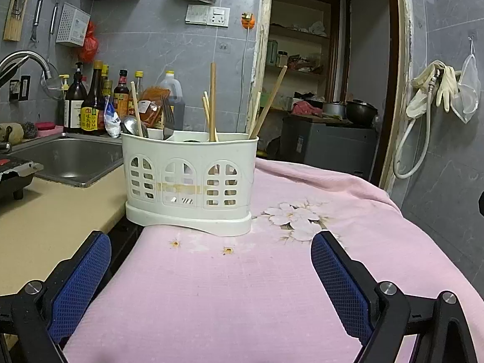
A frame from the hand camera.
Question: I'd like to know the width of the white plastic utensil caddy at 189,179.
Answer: 17.2 centimeters

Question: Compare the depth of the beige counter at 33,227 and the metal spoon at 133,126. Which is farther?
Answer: the metal spoon

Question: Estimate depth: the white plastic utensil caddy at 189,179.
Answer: 31.3 centimeters

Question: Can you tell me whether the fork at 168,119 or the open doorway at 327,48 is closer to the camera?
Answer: the fork

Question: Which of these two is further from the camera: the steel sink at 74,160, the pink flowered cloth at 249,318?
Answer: the steel sink

